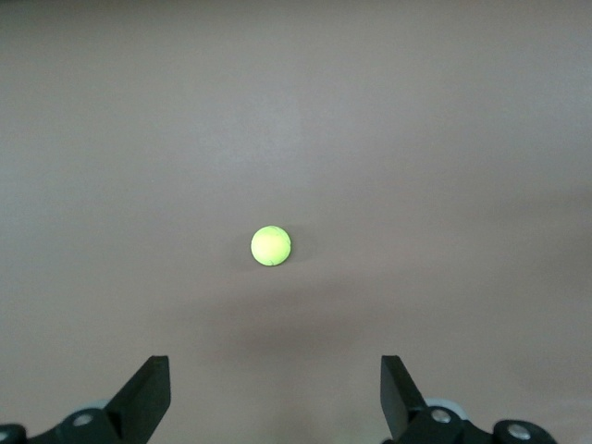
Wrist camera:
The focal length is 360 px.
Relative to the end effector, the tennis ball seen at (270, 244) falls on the left.
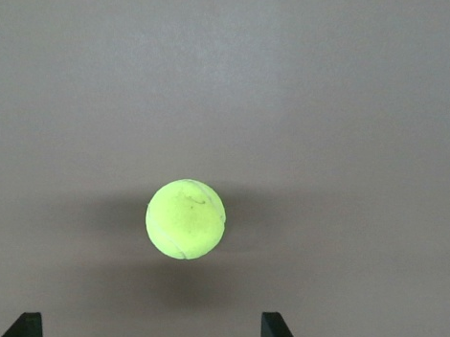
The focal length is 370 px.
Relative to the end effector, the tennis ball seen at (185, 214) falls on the right.
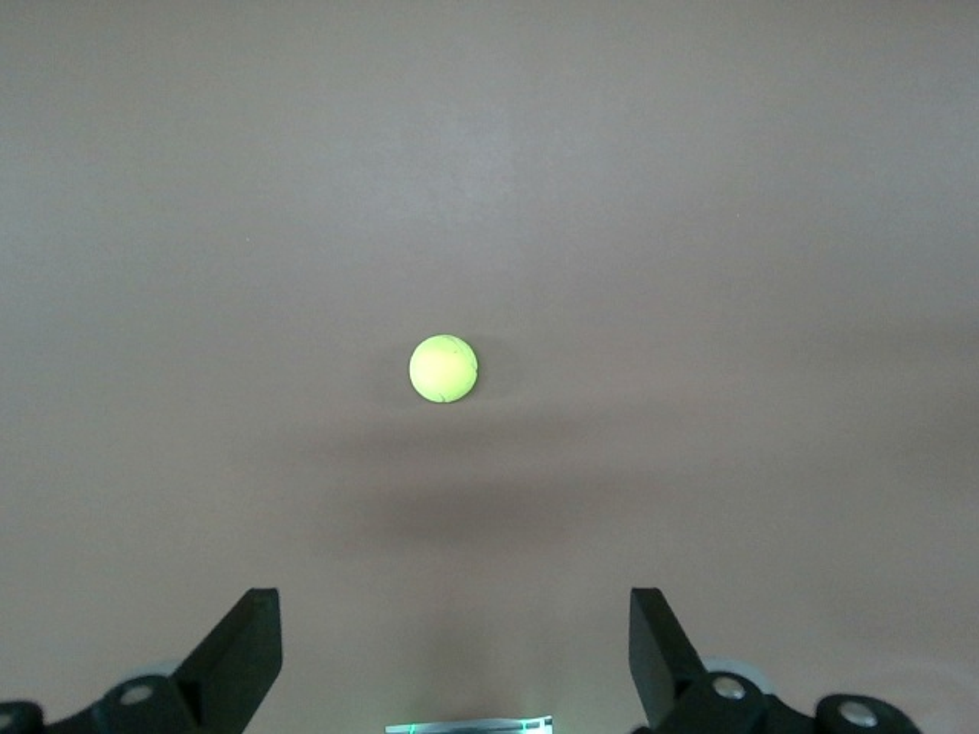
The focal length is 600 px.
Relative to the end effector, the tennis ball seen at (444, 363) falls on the left.
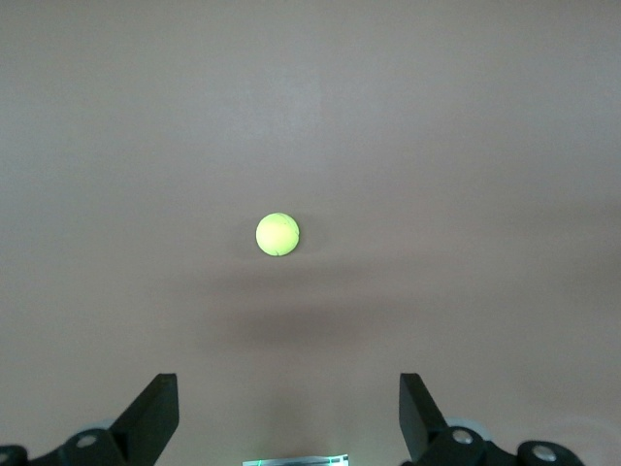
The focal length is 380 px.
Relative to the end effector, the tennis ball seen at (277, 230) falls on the left.
